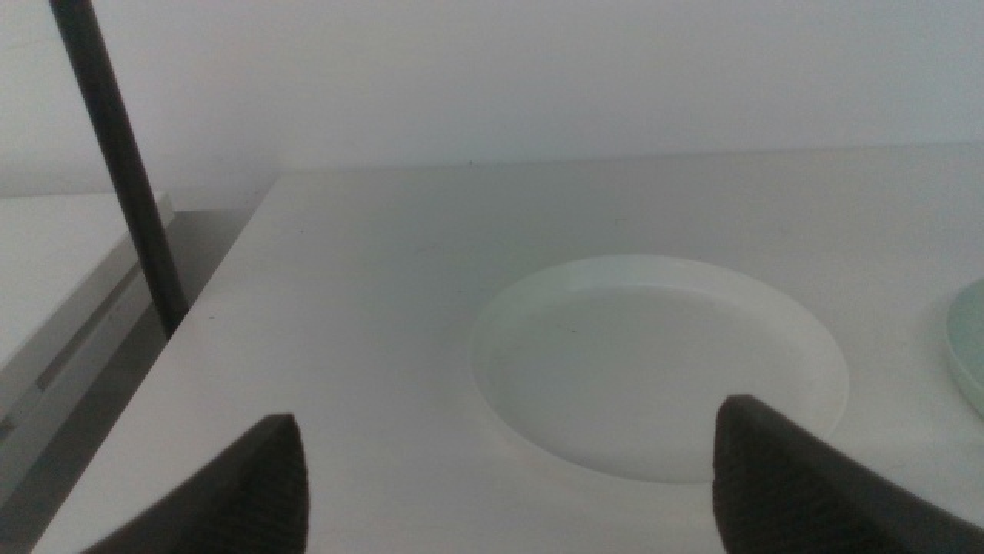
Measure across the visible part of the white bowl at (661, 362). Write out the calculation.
Actual size ~ 18.8 cm
Edge pixels: (474, 369), (847, 369)
Size in the image = 847 - 474 = 373 px
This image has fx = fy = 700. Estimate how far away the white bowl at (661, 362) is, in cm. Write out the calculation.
Depth = focal length * actual size / size in the image = 700 * 18.8 / 373 = 35.3 cm
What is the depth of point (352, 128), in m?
0.624
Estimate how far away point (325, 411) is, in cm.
35.9
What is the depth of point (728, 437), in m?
0.111
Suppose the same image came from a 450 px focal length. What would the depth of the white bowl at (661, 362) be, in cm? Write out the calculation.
Depth = focal length * actual size / size in the image = 450 * 18.8 / 373 = 22.7 cm
